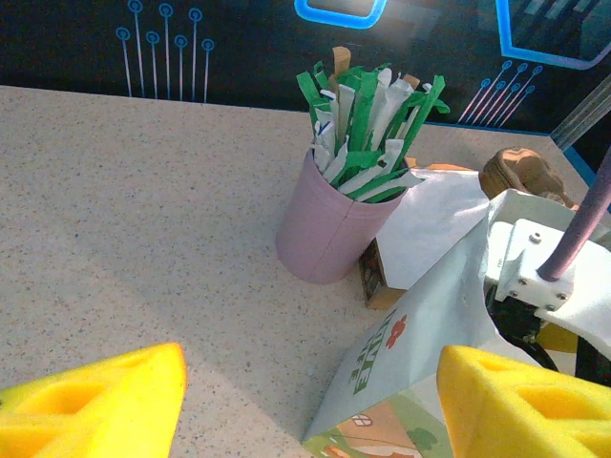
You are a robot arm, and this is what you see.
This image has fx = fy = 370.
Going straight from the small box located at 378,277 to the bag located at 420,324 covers 0.210 m.
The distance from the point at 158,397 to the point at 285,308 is 0.343 m.
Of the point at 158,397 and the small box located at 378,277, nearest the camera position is the point at 158,397.
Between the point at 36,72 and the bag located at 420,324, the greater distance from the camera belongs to the point at 36,72.
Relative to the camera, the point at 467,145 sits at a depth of 0.705 m.
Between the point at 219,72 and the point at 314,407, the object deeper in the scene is the point at 219,72.
